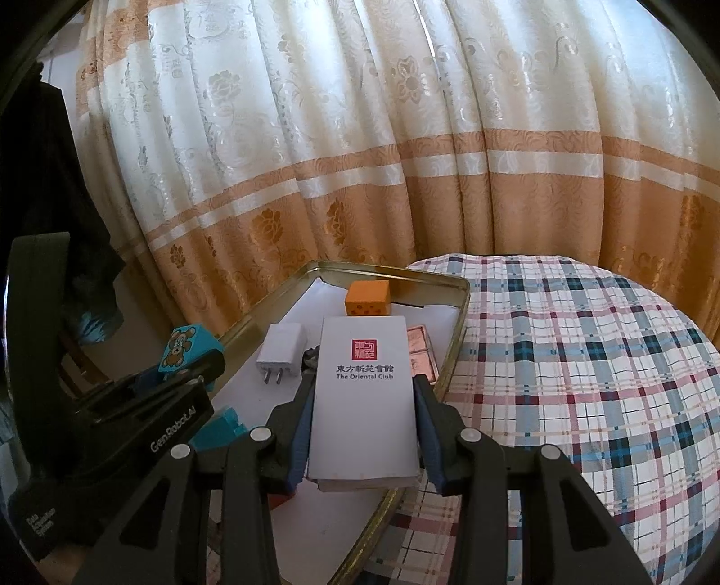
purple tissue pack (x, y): Purple tissue pack not visible.
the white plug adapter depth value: 24.9 cm.
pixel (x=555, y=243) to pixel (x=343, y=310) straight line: 34.1 cm.
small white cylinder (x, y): Can't see any small white cylinder.
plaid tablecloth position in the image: (x=585, y=369)
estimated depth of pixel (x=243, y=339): 26.3 cm.
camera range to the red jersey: Red jersey not found.
